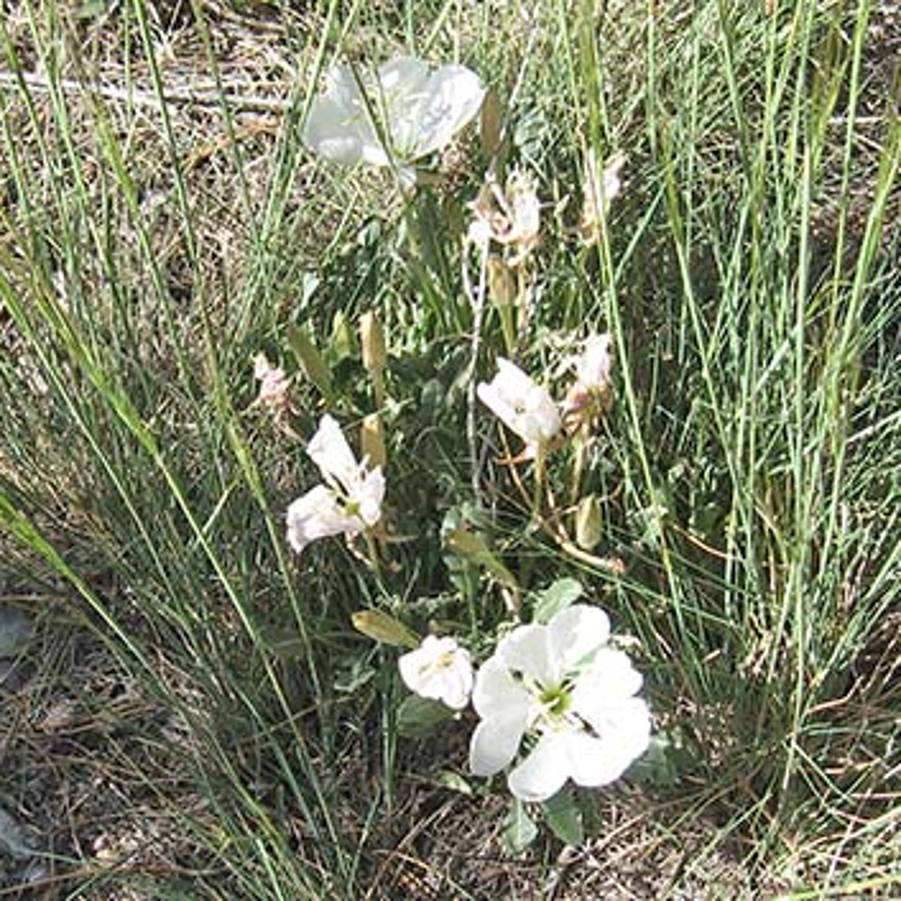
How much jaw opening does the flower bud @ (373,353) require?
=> 0.009 meters
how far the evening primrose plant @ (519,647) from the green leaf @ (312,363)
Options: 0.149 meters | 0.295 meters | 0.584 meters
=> 0.149 meters
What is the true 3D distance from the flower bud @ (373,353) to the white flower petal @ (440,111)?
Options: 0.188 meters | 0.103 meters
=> 0.103 meters
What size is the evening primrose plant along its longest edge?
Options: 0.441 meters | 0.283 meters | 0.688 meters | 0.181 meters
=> 0.283 meters
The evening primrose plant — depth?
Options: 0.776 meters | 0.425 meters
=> 0.776 meters
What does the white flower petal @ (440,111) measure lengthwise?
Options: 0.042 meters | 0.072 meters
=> 0.042 meters
